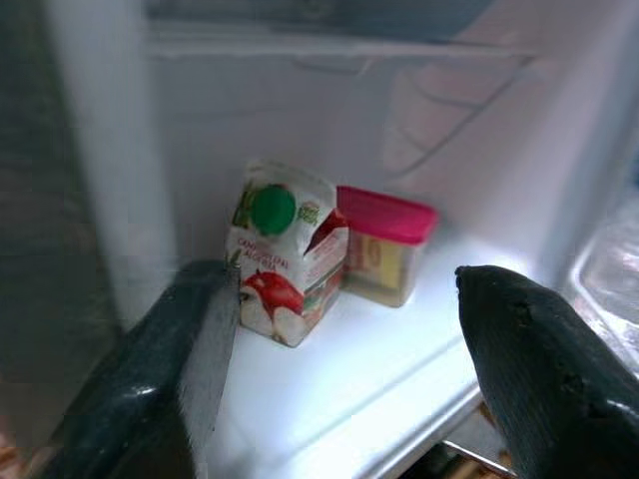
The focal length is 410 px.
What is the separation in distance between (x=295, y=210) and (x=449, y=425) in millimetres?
159

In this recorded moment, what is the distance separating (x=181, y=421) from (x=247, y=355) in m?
0.220

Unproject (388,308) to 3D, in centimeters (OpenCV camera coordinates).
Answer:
(5.5, 5.9, 32.2)

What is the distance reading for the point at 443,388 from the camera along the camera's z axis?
26.8 centimetres

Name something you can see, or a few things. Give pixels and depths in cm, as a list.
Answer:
- white fridge shelf (379, 349): 28.8 cm

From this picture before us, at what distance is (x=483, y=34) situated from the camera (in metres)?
0.360

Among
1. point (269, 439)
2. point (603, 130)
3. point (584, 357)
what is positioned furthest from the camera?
point (603, 130)

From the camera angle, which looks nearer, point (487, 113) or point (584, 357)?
point (584, 357)

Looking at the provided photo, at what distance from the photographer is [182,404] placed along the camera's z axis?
60mm

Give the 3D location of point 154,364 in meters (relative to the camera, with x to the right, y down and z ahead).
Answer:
(-0.024, 0.019, 0.059)

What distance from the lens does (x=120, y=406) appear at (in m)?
0.054

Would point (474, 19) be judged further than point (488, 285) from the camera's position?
Yes

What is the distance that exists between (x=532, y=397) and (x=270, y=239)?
0.192 meters

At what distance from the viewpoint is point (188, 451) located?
0.063 m

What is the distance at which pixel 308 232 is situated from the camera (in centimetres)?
24.0

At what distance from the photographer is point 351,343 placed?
0.947 feet

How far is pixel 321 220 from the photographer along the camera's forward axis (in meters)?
0.244

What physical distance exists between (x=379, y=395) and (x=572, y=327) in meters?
0.211
